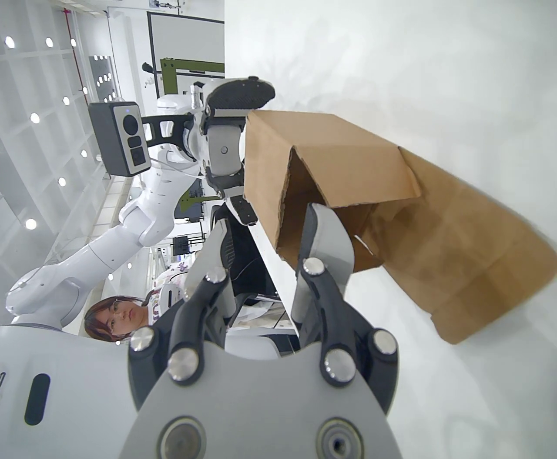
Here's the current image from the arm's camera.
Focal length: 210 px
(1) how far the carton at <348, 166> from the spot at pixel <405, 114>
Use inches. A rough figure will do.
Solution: 2 inches
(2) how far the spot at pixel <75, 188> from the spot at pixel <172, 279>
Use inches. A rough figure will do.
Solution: 213 inches
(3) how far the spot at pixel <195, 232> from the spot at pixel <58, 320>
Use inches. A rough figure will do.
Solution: 179 inches
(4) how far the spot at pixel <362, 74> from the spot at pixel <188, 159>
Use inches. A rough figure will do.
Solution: 9 inches
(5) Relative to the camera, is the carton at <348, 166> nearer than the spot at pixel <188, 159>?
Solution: Yes
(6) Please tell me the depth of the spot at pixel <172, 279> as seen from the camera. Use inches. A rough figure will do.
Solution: 36 inches
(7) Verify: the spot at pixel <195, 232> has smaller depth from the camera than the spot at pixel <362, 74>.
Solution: No
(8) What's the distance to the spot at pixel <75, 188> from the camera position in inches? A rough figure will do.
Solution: 174 inches
